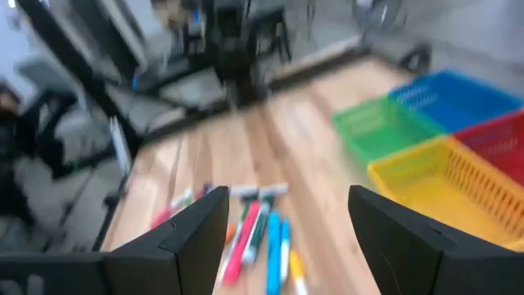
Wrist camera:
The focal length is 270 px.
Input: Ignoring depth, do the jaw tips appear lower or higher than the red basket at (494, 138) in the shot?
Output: In the shot, the jaw tips appear lower than the red basket at (494, 138).
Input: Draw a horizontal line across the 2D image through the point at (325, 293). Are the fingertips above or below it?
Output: The fingertips appear above the point at (325, 293) in the 2D image.
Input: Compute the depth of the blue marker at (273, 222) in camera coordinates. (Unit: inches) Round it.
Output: Roughly 15in from the viewpoint.
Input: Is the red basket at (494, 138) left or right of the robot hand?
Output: Hmm, right.
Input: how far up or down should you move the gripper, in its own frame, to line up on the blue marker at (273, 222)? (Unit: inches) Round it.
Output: Move the gripper 7in down.
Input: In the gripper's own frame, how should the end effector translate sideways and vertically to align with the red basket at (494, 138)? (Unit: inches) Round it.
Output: It's 12in right and 2in down.
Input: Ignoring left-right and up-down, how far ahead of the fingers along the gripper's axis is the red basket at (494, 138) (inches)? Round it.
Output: Something like 9in.
